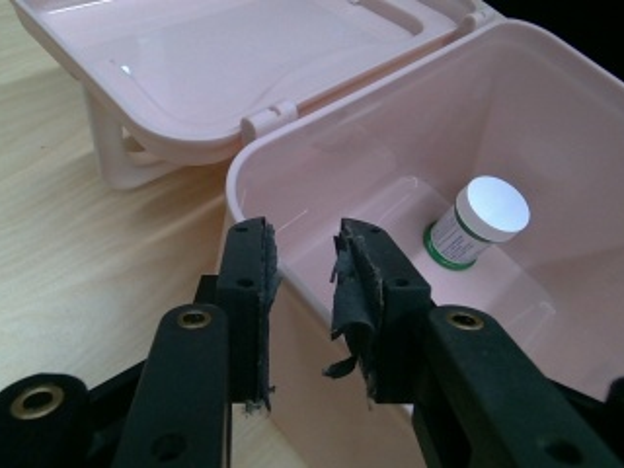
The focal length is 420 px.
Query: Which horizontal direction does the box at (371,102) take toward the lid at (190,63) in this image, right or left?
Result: Left.
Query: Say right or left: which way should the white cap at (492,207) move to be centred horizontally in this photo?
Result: Left.
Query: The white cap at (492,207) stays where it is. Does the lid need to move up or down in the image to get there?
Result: Down.
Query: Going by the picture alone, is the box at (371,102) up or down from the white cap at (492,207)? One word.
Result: Up.
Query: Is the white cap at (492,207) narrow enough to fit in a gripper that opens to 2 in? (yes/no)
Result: Yes.
